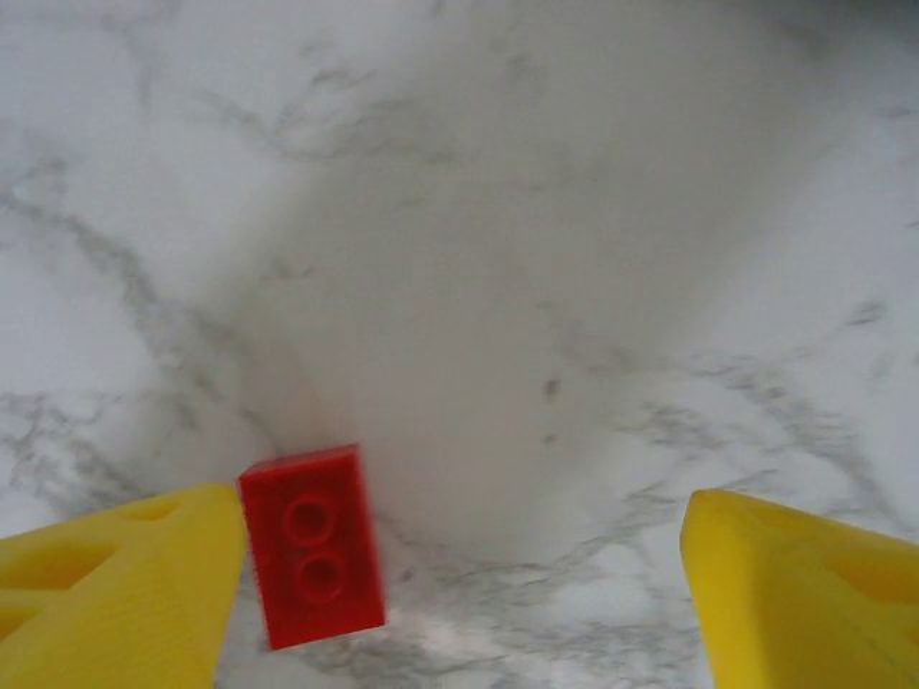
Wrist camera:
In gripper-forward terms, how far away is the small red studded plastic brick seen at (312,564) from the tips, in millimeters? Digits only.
33
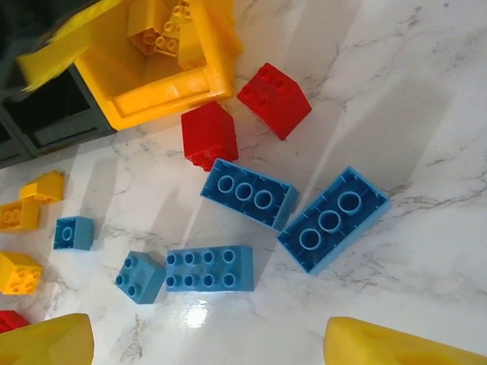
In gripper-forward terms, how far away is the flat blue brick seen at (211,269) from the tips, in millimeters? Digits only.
131
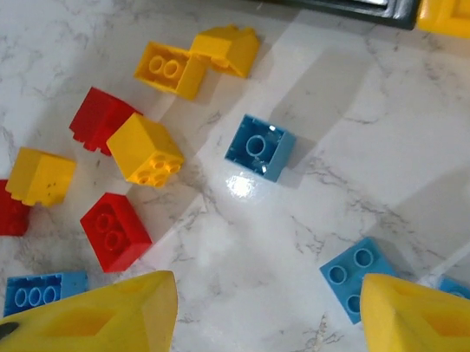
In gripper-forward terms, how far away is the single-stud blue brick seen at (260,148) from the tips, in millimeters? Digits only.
130
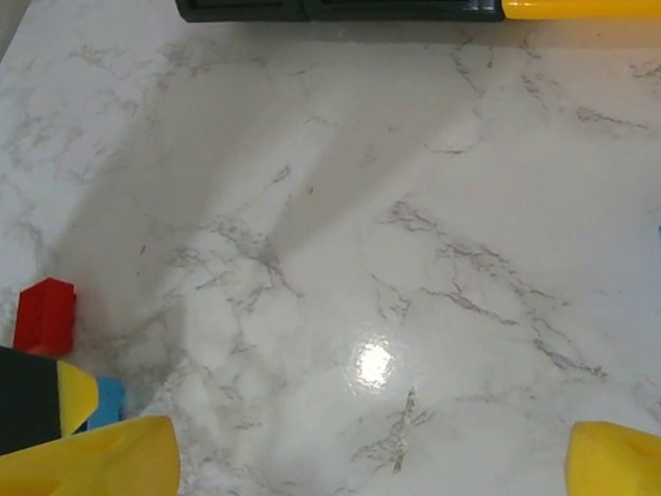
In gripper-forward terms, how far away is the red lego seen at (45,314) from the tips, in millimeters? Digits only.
232
